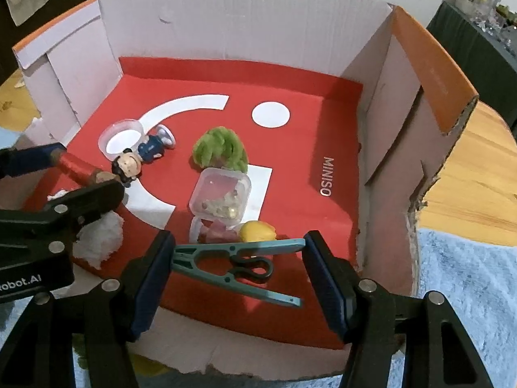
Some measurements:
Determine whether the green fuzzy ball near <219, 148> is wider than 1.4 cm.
yes
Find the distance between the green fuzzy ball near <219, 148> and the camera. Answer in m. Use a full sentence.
The z-distance from the camera to the green fuzzy ball near <219, 148> is 0.164 m.
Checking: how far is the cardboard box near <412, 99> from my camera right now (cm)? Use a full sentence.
The distance between the lens and the cardboard box near <412, 99> is 10.8 cm.
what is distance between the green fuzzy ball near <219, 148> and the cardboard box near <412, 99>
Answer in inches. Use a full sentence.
Taking depth into account, the green fuzzy ball near <219, 148> and the cardboard box near <412, 99> are 4.9 in apart.
